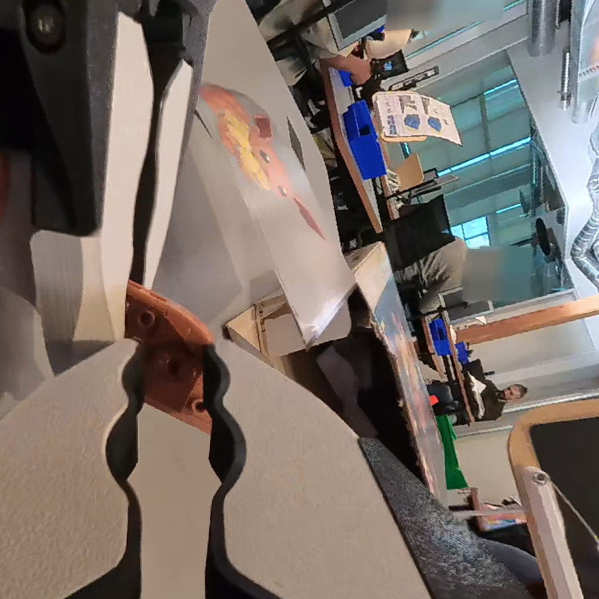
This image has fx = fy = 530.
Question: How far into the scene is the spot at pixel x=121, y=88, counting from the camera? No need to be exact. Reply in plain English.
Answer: In this image, the depth of the spot at pixel x=121, y=88 is roughly 11cm.

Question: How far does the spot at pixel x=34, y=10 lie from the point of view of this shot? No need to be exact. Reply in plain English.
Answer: The estimated depth of the spot at pixel x=34, y=10 from the camera is 9cm.

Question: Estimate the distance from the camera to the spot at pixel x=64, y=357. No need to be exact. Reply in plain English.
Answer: The spot at pixel x=64, y=357 sits 12cm from the camera.

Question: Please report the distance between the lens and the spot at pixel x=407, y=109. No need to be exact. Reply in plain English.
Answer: The range from the camera to the spot at pixel x=407, y=109 is 313cm.

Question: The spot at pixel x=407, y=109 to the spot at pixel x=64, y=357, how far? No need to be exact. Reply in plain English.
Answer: Taking depth into account, the spot at pixel x=407, y=109 and the spot at pixel x=64, y=357 are 319cm apart.

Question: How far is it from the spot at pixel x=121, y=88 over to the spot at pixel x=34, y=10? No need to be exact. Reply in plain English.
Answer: The distance from the spot at pixel x=121, y=88 to the spot at pixel x=34, y=10 is 2cm.

